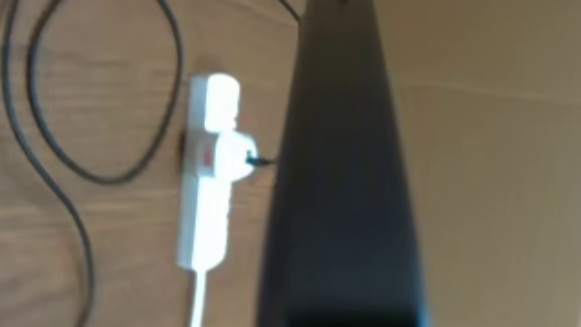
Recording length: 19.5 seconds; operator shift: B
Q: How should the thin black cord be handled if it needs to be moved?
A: Lift it gently without yanking it or bending it sharply.
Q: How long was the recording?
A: 19.5 seconds
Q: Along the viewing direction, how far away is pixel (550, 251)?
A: Somewhere near 0.866 m.
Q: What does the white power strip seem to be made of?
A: Hard plastic
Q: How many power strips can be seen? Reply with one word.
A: One
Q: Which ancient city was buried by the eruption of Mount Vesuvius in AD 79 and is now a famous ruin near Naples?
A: The city was Pompeii.
